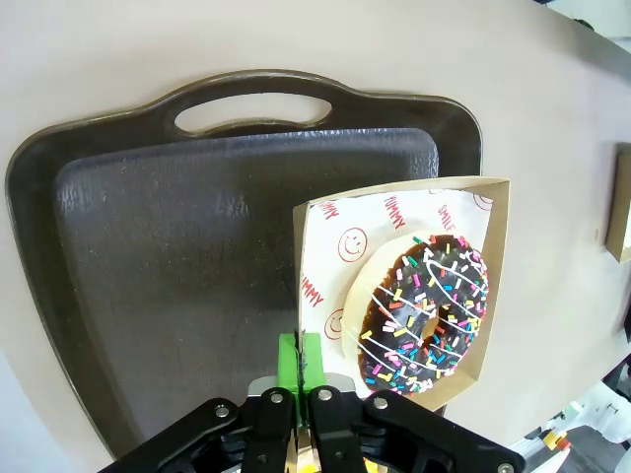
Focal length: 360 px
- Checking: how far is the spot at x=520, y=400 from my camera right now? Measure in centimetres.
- I'd say 40.1 cm.
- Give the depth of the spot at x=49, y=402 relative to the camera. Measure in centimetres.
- About 20.7 cm.
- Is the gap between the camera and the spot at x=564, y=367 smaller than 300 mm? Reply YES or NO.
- NO
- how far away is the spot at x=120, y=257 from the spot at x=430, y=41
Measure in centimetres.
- It's about 24.8 cm.
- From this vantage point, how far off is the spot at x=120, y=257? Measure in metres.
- The camera is 0.196 m from the spot at x=120, y=257.
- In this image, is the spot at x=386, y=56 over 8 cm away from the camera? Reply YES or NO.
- YES
